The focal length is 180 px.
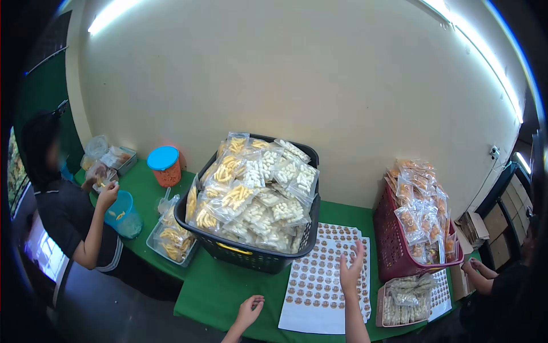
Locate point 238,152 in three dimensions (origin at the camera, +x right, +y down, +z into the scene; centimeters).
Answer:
(-15.3, -8.5, 68.7)

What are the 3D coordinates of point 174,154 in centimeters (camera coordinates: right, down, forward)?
(-58.7, -11.5, 87.8)

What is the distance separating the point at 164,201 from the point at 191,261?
0.387 metres

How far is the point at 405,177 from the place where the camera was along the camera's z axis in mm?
680

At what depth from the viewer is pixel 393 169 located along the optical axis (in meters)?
0.784

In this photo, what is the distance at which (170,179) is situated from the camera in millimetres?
958

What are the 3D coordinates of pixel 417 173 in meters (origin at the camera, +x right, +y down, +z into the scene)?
(0.717, -0.003, 0.678)

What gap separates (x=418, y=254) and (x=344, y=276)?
46.6cm

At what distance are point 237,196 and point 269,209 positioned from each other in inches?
4.93

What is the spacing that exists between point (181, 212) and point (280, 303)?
0.511 m

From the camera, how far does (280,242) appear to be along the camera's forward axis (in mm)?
512

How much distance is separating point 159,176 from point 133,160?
1.526 feet

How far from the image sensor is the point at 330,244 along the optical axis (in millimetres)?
805

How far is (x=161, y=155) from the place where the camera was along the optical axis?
0.862 m

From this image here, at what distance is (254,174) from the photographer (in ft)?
2.052

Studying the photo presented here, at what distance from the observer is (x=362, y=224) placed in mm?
921

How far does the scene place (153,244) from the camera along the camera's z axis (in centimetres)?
60.2
